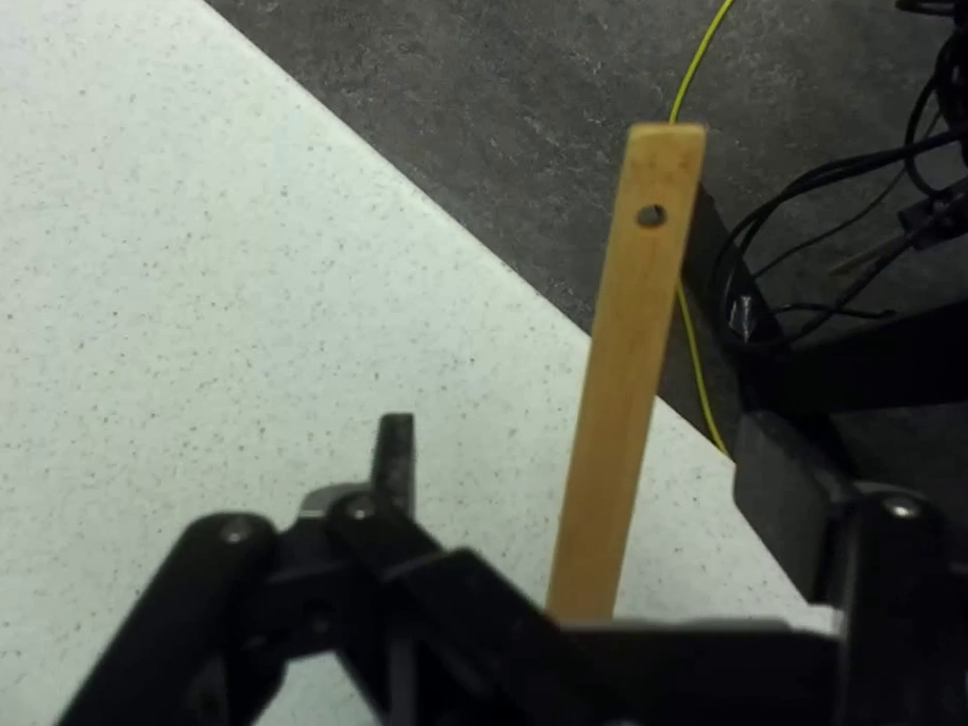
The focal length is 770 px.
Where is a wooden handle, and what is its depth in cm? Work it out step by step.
Pixel: (665, 146)
Endpoints: (587, 365), (659, 379)
Size in the image = sqrt((659 - 587)**2 + (379 - 365)**2) = 73 px
Physical size ~ 1.2 cm
Depth = focal length * physical size / size in the image = 770 * 1.2 / 73 = 12.7 cm
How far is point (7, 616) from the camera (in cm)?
29.5
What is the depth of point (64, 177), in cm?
31.6
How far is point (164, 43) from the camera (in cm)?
31.9
